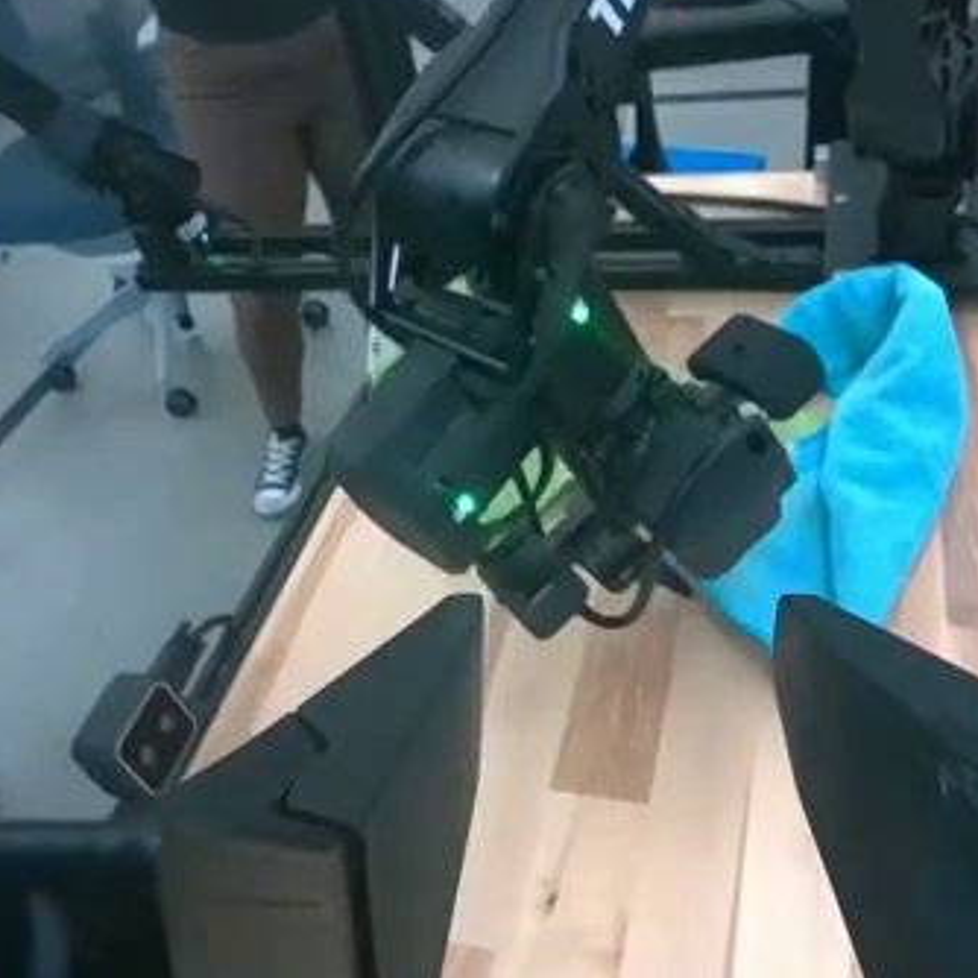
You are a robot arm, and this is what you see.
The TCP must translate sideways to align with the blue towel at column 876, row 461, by 170 millimetres to the right.
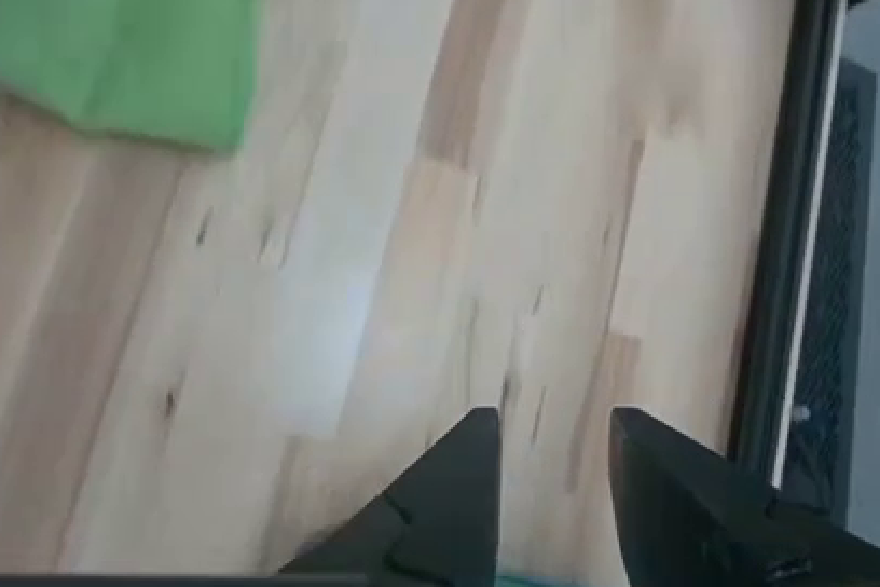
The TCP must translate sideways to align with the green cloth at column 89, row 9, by 184 millimetres to the left.
